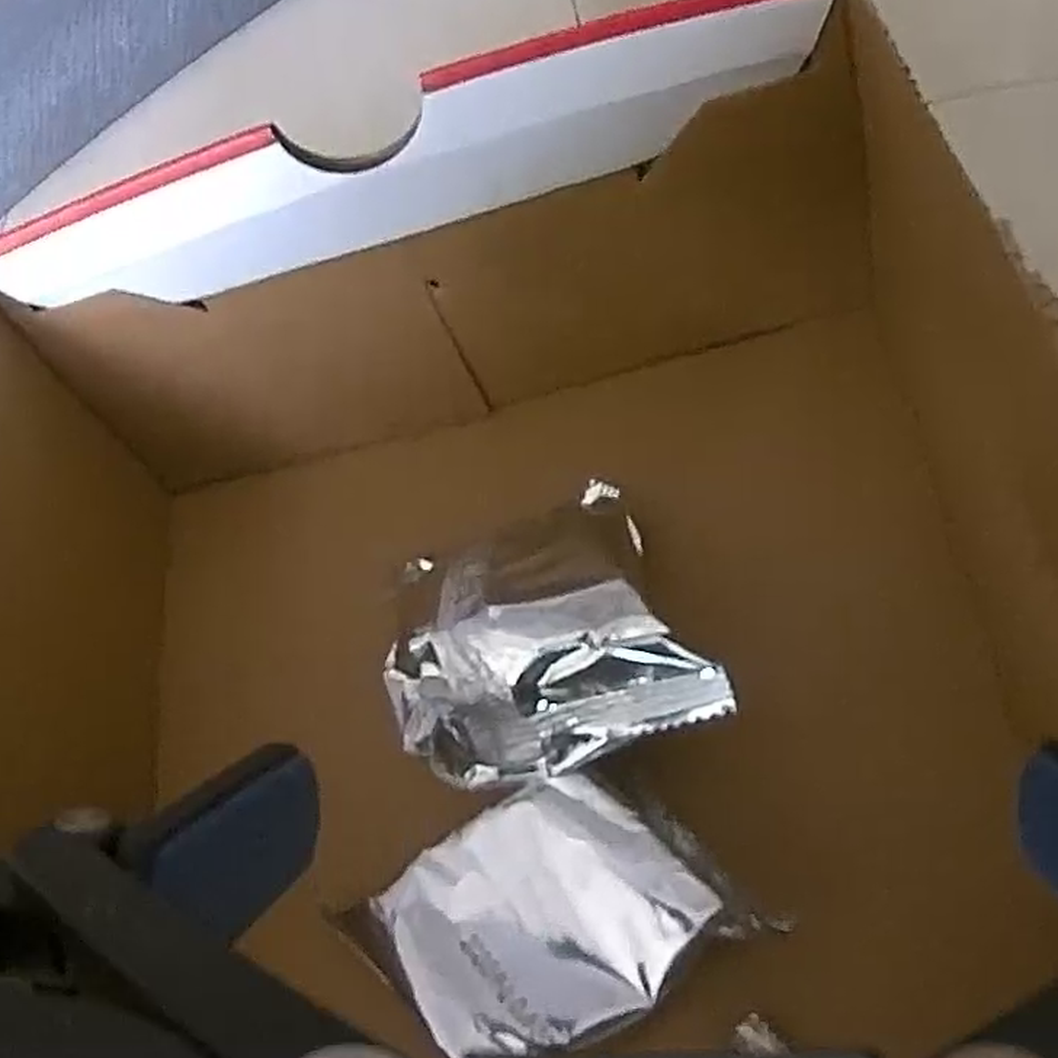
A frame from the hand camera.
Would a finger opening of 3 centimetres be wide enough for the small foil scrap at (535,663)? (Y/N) N
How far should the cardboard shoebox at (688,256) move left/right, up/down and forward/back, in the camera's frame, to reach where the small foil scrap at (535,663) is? left 3.2 centimetres, then down 9.7 centimetres, then back 6.4 centimetres
